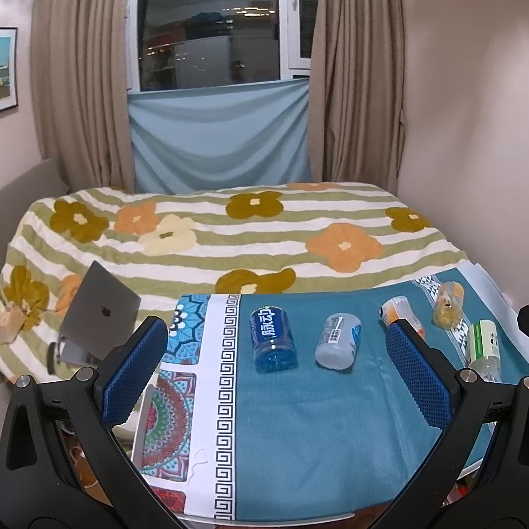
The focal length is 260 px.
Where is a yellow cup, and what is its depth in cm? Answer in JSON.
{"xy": [448, 304], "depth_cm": 38.5}
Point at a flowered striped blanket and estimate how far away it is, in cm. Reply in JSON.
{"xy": [238, 236], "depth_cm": 98.2}
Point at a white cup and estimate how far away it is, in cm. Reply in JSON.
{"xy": [338, 341], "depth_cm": 34.2}
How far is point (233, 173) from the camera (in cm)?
155.0
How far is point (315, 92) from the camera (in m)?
1.216
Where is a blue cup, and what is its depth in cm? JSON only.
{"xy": [273, 339], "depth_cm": 34.8}
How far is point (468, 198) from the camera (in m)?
0.913
